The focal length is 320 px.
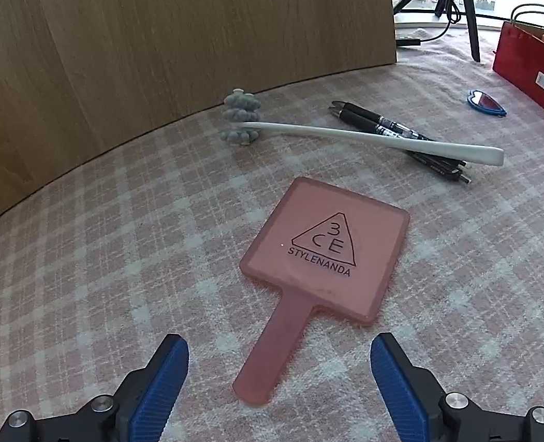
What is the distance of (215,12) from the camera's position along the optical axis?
26.9 cm

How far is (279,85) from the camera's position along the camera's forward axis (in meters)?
0.341

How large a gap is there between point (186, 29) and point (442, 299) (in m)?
0.323

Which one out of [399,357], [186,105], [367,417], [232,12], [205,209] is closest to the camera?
[399,357]

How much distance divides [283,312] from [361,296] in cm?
4.7

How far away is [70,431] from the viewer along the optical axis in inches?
2.24

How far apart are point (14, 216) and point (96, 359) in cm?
23.4

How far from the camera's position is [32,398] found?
0.154m

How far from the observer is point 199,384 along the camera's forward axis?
0.158 metres

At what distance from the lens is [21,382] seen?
162 mm

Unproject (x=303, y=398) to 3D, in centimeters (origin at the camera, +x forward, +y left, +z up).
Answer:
(14.8, -1.6, -9.3)

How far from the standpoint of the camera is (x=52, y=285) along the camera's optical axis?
0.213 metres

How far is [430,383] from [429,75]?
39.3cm

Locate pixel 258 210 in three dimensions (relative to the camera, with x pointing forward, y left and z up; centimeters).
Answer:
(23.2, 1.0, 0.8)

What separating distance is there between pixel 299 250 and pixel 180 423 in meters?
0.129

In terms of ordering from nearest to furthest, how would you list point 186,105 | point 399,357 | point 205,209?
point 399,357 < point 205,209 < point 186,105

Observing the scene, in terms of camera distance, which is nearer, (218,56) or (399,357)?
(399,357)

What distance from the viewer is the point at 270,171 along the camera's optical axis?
0.838ft

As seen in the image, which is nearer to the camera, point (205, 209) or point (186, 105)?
point (205, 209)

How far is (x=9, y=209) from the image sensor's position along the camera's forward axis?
29.0 centimetres

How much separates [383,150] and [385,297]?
0.135 m

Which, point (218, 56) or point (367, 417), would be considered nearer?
point (367, 417)

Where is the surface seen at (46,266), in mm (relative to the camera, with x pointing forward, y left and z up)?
(227, 199, -34)
